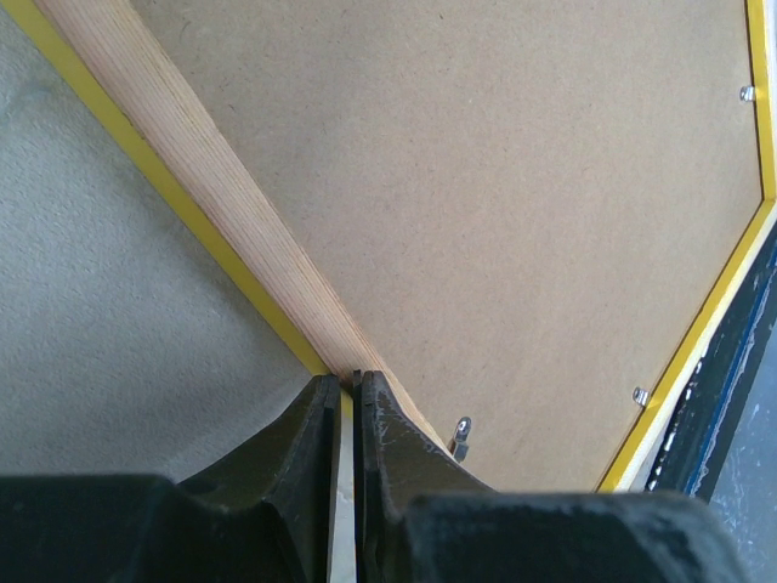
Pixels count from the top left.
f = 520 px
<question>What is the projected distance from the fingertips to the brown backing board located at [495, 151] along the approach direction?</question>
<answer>80 mm</answer>
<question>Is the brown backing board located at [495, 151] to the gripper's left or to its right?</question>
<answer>Right</answer>
